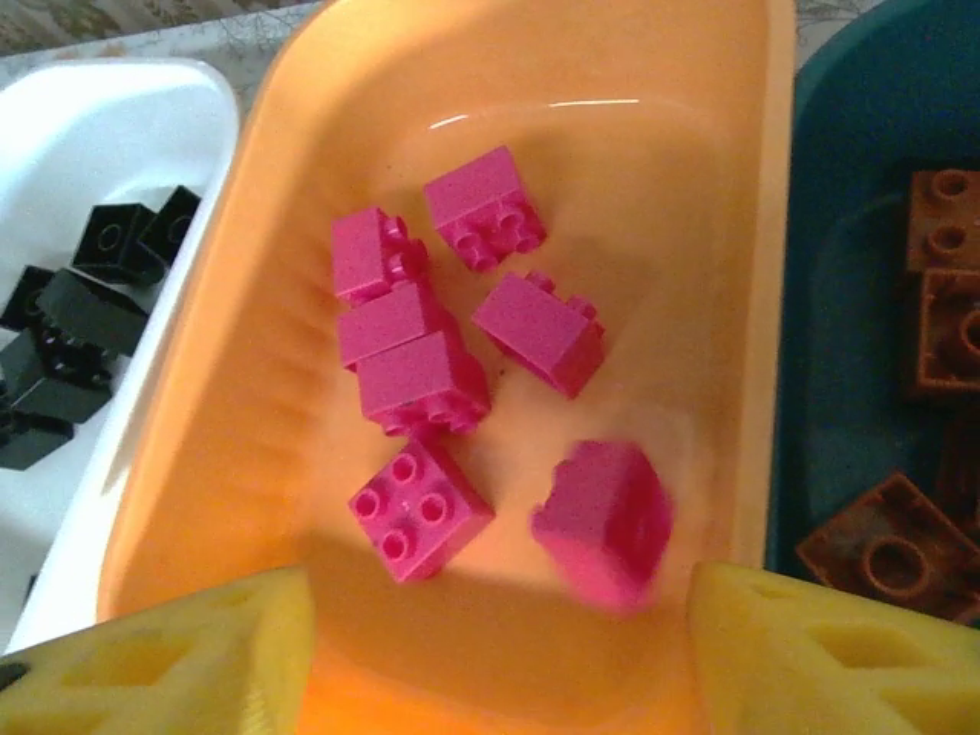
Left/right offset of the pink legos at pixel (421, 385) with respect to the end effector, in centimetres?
Left 2.2 cm.
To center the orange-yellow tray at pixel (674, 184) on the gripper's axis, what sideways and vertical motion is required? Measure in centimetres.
Right 6.1 cm / up 4.2 cm.
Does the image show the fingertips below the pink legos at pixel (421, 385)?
Yes.
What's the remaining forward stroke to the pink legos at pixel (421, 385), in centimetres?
9.1 cm.
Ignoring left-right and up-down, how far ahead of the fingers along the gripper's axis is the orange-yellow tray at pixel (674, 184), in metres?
0.140 m.
